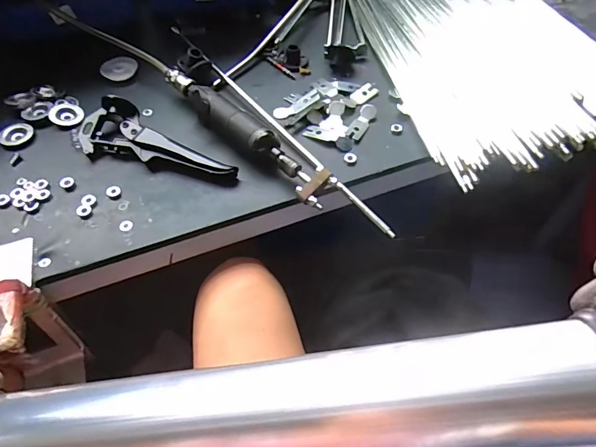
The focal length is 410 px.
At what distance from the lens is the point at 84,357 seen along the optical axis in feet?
1.532

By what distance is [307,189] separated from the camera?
0.429 metres

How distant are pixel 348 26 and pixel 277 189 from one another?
33.7 cm

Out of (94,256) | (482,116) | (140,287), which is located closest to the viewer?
(94,256)

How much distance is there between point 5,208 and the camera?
0.426 m

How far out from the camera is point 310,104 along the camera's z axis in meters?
0.518

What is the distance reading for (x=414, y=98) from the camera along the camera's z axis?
0.537 metres

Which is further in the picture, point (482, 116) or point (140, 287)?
point (140, 287)

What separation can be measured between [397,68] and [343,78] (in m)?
0.077

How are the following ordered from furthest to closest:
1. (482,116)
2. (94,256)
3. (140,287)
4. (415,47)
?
1. (140,287)
2. (415,47)
3. (482,116)
4. (94,256)

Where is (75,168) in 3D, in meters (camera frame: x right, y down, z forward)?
(-0.250, -0.062, 0.463)

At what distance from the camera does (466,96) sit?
1.753ft

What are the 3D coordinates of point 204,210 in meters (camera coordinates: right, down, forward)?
(-0.100, -0.014, 0.441)

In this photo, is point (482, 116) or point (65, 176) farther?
point (482, 116)

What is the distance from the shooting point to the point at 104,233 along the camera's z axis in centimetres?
41.7

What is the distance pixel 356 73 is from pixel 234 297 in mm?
354

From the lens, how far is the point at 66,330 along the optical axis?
1.426ft

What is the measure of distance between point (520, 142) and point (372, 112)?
176mm

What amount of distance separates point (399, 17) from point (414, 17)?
0.070ft

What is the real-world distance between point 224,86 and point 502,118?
355 millimetres

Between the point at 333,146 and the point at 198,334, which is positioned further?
the point at 333,146

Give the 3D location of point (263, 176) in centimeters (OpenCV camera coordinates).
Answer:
(-3.9, -5.3, 46.6)

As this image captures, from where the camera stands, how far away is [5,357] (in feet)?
1.055
